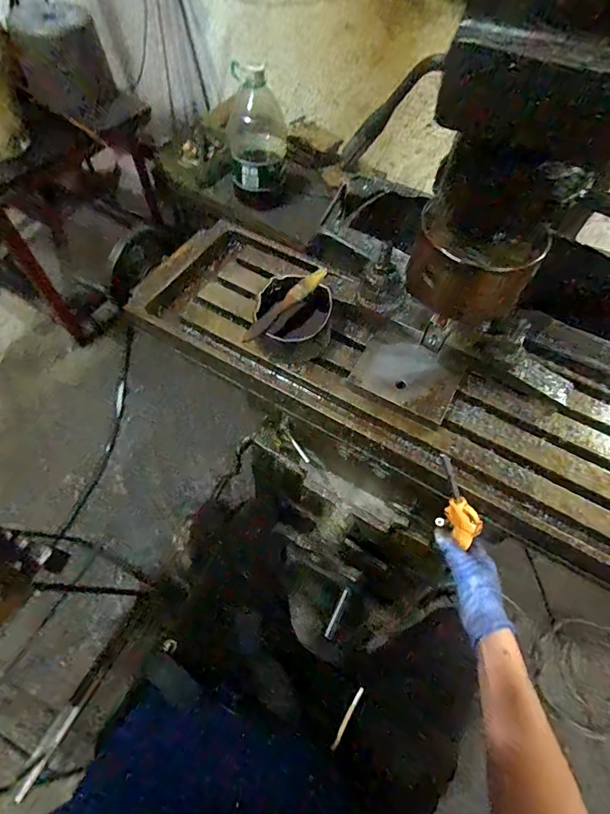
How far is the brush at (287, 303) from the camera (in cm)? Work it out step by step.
Opposite edges: (246, 342), (325, 268)
True span across the view ~ 14.0 cm
Span in the image = sqrt((325 - 246)**2 + (342 - 268)**2) = 108 px
Focal length ~ 420 px
Depth = focal length * true span / span in the image = 420 * 14.0 / 108 = 54.4 cm
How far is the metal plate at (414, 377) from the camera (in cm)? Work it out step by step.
Opposite edges: (363, 351), (452, 399)
True span across the view ~ 13.1 cm
Span in the image = sqrt((452 - 363)**2 + (399 - 351)**2) = 101 px
Depth = focal length * true span / span in the image = 420 * 13.1 / 101 = 54.5 cm
